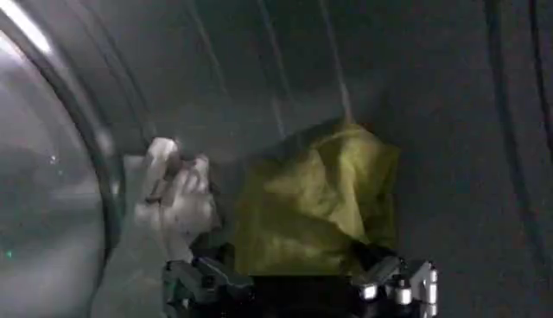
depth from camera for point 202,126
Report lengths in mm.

approximately 257 millimeters

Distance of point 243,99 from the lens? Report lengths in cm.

approximately 23.4 centimeters

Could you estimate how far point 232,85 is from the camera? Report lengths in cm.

approximately 23.1 centimeters

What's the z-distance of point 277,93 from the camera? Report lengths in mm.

approximately 221 millimeters

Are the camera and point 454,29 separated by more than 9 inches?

no

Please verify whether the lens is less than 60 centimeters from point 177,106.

yes

